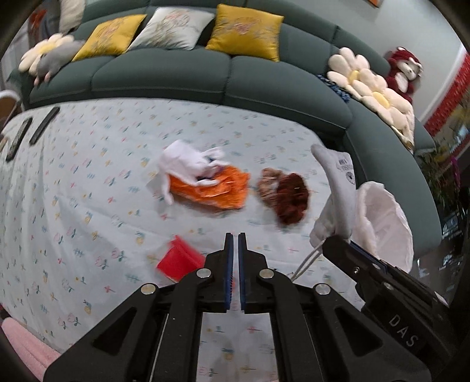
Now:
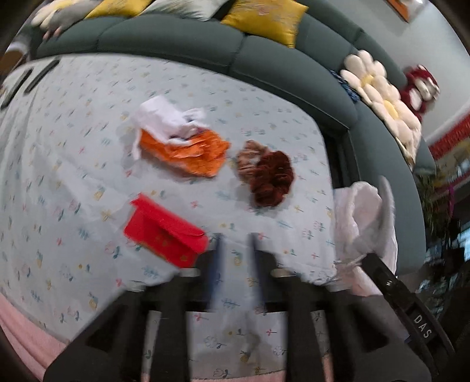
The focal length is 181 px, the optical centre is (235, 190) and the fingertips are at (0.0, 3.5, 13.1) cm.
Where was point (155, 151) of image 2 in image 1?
[185, 193]
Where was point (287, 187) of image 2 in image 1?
[305, 203]
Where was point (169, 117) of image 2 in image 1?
[193, 160]
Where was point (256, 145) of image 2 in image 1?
[272, 171]
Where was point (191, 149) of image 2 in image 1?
[219, 187]
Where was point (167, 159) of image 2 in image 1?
[199, 199]
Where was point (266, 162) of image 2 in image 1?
[284, 186]
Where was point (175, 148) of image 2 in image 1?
[204, 188]
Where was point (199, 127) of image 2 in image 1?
[221, 165]
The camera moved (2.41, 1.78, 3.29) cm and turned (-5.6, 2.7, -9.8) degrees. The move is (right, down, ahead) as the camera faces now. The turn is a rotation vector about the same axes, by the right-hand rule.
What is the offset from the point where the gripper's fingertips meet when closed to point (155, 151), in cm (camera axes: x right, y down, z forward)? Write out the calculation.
Match in image 1: (185, 193)
Lens distortion: too large to triangulate
Depth by eye ≈ 21.3 cm
Right of the camera ≈ -10.4 cm
Down from the camera ≈ -5.1 cm
Offset = (right, down, depth) - fingertips = (-10.4, -5.1, 21.3) - (0.0, 3.5, 13.1) = (-10.4, -8.6, 8.2) cm
Between the fingers? no
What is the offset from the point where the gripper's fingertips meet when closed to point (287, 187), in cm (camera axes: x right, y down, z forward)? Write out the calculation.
Match in image 1: (305, 203)
Lens distortion: too large to triangulate
Depth by eye ≈ 25.6 cm
Right of the camera ≈ 7.5 cm
Down from the camera ≈ -0.5 cm
Offset = (right, down, depth) - fingertips = (7.5, -0.5, 25.6) - (0.0, 3.5, 13.1) = (7.5, -4.0, 12.5) cm
Between the fingers? no
